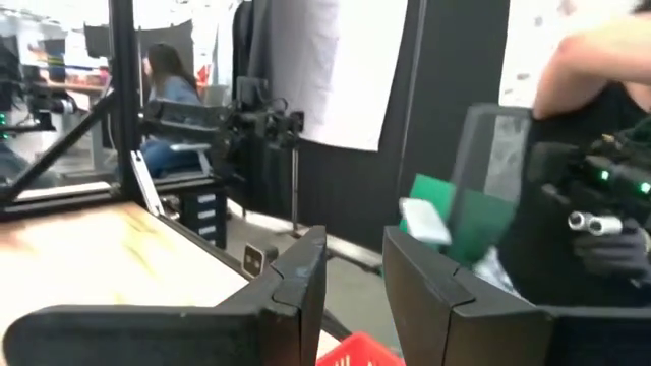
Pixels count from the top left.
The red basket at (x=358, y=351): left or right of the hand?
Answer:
Right, as far as I can tell.
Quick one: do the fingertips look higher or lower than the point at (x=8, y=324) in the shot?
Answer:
The fingertips are higher in the shot.
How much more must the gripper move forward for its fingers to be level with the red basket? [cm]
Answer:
About 12.3 cm.
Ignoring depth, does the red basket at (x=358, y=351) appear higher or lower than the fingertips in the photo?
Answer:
In the photo, the red basket at (x=358, y=351) appears lower than the fingertips.
